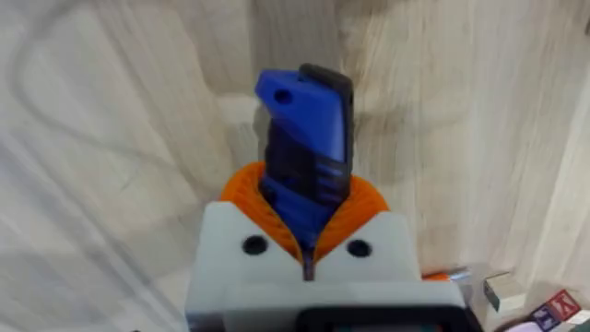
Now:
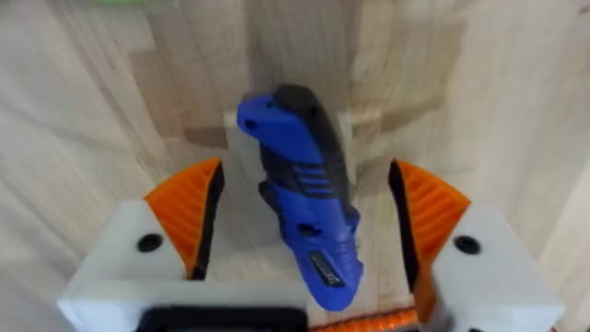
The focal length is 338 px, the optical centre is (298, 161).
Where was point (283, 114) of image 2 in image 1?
moved
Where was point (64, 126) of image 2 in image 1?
[85, 89]
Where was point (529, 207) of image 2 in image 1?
[526, 159]
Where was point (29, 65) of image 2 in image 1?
[54, 29]
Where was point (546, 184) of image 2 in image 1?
[539, 133]
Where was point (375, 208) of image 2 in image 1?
[377, 165]
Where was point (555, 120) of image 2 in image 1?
[539, 63]
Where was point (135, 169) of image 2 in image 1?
[149, 130]
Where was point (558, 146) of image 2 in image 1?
[545, 91]
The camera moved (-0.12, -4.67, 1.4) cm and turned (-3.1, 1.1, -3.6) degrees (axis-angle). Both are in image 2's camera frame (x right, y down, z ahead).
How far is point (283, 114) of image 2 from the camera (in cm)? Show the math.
In image 1: it moved, so can't triangulate
Depth ~ 19.3 cm
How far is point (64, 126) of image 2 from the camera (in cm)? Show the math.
In image 1: (85, 89)
Lens distortion: small
With the camera's turn undone = (85, 89) rotated by (3.1, -1.1, 3.6) degrees = (78, 55)
Disparity in y = 55 - 126 = -71 px
Pixels from centre = 55 - 161 = -106 px
Depth = (focal length * move down - pixels from centre * move ahead) / disparity = (338 * (-4.67) - (-106) * 1.4) / (-71) = (-1578.46 - (-148.4)) / (-71) = -1430.06 / (-71) = 20.1 cm
